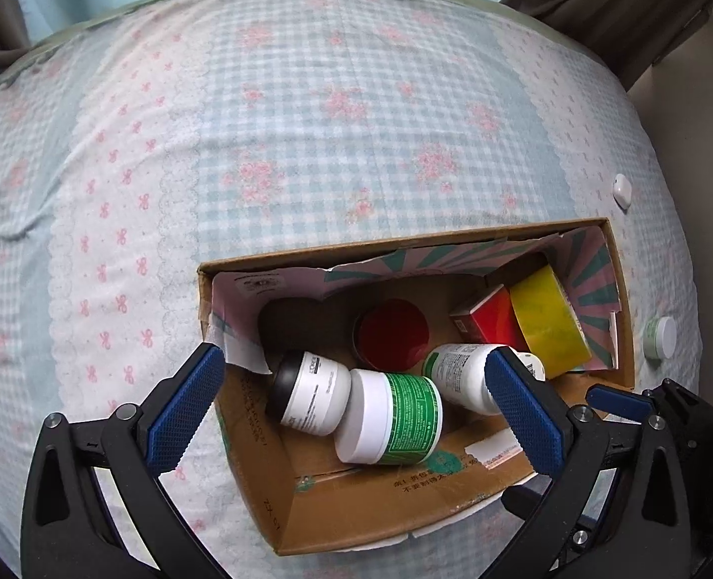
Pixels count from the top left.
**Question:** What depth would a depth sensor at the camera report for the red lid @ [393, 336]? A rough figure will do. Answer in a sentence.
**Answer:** Seen from the camera, the red lid @ [393, 336] lies at a depth of 21 cm.

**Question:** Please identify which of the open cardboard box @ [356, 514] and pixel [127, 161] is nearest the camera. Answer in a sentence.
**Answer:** Of the open cardboard box @ [356, 514] and pixel [127, 161], the lower depth value goes to the open cardboard box @ [356, 514].

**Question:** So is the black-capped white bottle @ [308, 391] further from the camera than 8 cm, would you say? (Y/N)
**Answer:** Y

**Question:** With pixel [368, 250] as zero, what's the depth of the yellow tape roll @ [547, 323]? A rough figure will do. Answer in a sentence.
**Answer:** The difference in camera distance, the yellow tape roll @ [547, 323] minus pixel [368, 250], is 4 cm.

